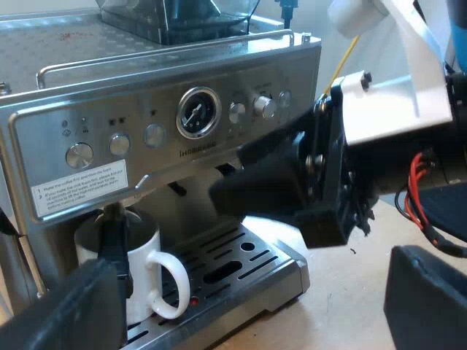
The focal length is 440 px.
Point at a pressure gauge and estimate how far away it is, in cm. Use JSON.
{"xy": [198, 114], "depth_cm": 37.2}
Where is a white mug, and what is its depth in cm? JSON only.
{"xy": [147, 258], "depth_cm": 42.5}
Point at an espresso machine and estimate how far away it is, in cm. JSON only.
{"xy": [133, 100], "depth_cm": 31.9}
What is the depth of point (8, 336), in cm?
7.9
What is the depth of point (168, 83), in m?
0.333
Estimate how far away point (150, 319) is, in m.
0.464
